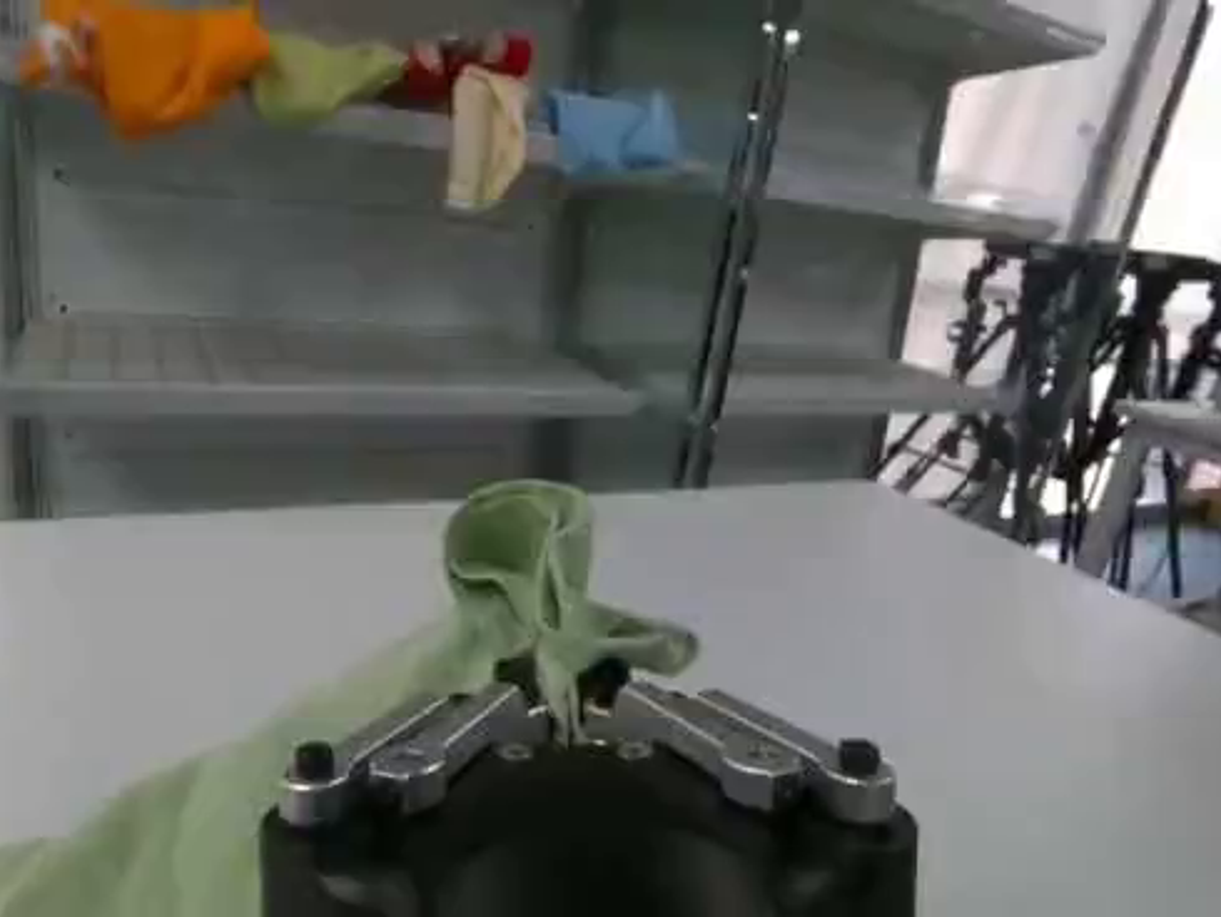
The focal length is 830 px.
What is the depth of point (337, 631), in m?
0.431
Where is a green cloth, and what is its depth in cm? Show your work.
Location: (317, 78)
Opposite edges: (256, 75), (382, 89)
Size in pixels = √((382 − 256)² + (89 − 75)²) = 127 px
Actual size ≈ 14.3 cm
Distance = focal length × actual size / size in pixels = 830 × 14.3 / 127 = 93.5 cm
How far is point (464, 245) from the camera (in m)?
1.486
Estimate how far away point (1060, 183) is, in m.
2.009
